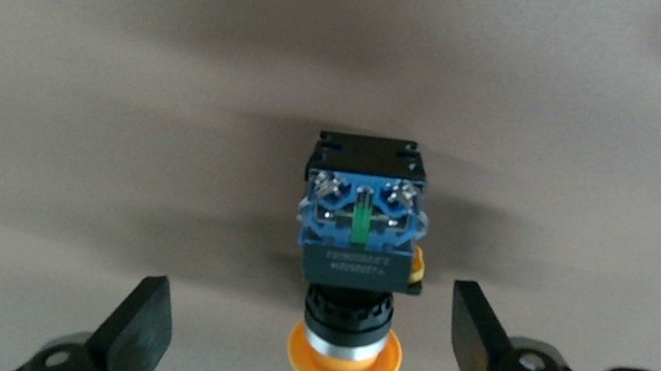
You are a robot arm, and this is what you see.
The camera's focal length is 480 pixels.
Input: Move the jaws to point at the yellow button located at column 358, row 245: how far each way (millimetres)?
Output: right by 14, up by 26
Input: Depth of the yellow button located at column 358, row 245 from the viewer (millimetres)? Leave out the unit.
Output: 138
